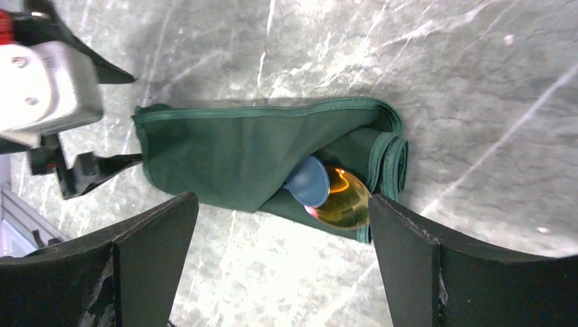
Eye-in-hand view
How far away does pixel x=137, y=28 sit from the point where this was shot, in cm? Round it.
31
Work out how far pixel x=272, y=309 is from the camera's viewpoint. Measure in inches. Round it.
11
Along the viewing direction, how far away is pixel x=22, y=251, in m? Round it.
0.53
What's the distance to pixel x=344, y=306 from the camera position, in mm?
232
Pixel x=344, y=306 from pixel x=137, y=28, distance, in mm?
338
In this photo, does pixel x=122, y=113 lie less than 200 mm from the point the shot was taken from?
No.
